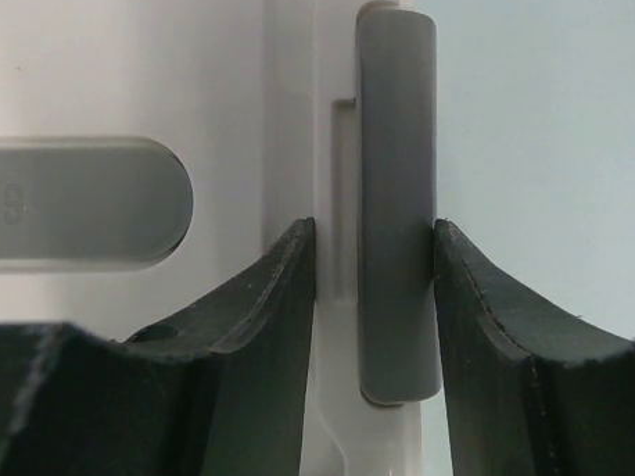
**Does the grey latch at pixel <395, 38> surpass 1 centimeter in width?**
yes

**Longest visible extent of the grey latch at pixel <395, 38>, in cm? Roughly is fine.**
11 centimeters

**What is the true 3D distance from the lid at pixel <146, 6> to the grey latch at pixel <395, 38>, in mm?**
76 millimeters

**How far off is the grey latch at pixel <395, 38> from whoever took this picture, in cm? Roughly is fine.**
15 centimeters

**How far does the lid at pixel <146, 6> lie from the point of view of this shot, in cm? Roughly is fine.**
16 centimeters

